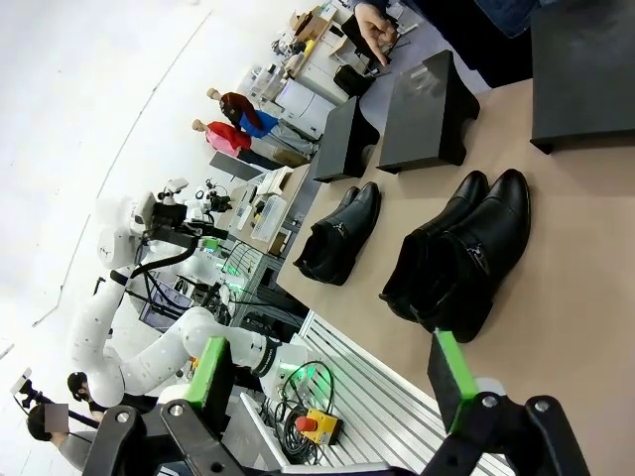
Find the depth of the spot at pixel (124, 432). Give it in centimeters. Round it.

9 cm

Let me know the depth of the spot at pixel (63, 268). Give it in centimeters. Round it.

319 cm

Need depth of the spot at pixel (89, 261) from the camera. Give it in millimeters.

3319 mm

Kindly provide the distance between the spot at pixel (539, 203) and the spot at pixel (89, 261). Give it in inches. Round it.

157 in

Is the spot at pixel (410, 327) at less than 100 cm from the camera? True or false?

true

